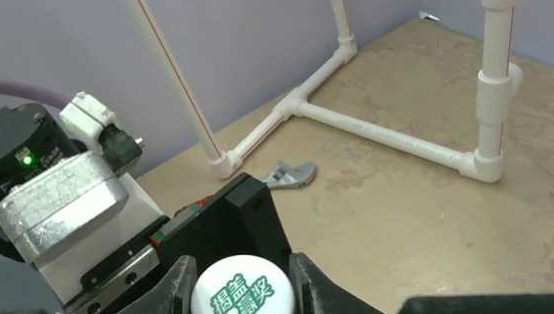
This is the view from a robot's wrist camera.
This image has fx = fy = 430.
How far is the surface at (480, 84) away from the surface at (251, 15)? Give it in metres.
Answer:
The distance is about 0.443 m.
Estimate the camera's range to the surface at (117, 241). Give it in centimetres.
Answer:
Depth: 19.3 cm.
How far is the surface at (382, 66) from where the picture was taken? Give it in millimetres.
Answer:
Looks like 853 mm.
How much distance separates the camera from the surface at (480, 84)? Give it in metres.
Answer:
The surface at (480, 84) sits about 0.495 m away.
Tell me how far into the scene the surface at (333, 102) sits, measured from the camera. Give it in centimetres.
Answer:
It's about 81.7 cm away.
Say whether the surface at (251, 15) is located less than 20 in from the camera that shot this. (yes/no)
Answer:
No
